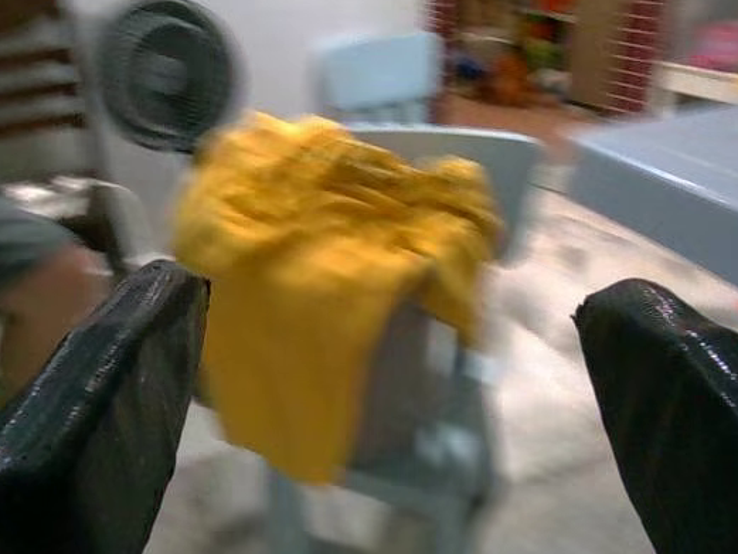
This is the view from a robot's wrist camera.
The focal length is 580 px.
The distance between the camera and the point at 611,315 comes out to 0.093 meters.
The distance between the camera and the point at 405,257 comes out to 0.602 meters.
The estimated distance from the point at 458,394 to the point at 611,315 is 0.798 meters.
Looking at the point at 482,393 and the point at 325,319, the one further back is the point at 482,393.
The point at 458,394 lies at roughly 0.868 meters from the camera.
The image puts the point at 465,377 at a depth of 0.898 meters.
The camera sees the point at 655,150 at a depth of 0.378 meters.
